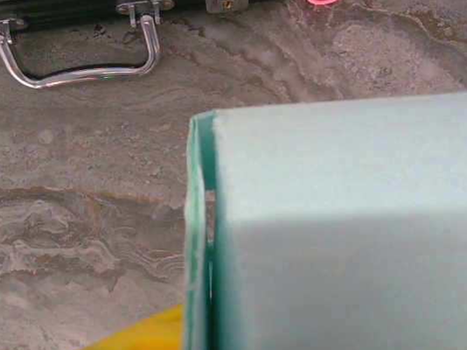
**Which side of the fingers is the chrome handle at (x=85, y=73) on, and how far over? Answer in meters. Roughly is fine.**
left: 0.09 m

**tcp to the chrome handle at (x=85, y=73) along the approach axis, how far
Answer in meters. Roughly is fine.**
0.17 m

